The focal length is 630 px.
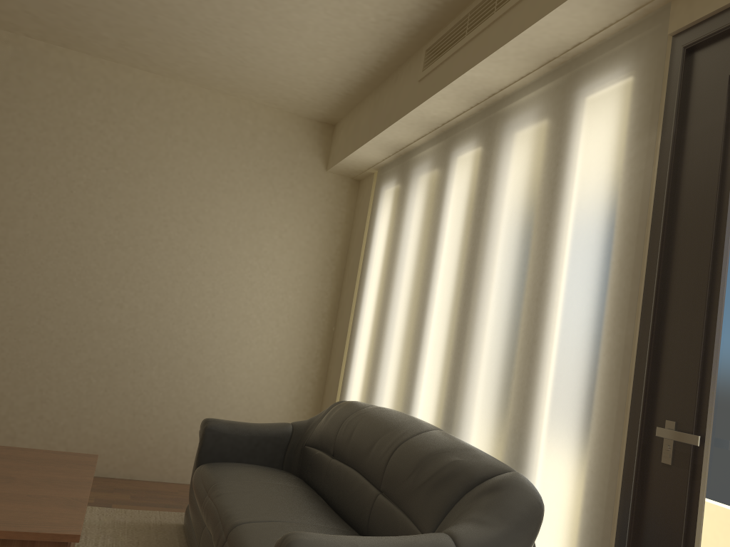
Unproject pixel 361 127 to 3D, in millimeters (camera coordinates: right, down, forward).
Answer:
(-28, -1049, 4549)

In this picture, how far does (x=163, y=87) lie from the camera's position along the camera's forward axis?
4.83 m

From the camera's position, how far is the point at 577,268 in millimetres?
2432

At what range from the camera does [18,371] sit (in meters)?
4.38

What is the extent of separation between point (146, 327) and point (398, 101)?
97.4 inches

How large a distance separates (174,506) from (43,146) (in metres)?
2.68

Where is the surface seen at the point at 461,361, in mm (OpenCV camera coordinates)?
(477, 435, 3120)

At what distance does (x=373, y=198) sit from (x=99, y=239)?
2055mm

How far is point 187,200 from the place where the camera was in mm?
4843

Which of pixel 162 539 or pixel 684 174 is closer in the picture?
pixel 684 174

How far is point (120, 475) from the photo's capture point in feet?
15.0

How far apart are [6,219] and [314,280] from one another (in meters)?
2.27

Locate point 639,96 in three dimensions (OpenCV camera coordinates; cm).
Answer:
(100, -64, 230)

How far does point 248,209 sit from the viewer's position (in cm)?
500

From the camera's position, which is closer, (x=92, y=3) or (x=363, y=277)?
(x=92, y=3)

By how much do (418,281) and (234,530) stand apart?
1.83 metres

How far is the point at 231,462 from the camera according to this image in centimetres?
361

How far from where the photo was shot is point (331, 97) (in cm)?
471

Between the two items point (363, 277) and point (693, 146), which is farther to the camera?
point (363, 277)

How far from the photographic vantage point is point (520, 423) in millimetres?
2574

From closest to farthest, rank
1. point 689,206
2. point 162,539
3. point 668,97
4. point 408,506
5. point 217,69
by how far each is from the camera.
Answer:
point 689,206, point 668,97, point 408,506, point 162,539, point 217,69

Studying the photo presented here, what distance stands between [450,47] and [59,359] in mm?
3377

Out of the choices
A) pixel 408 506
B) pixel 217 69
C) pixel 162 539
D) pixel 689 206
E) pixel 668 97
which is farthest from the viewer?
pixel 217 69
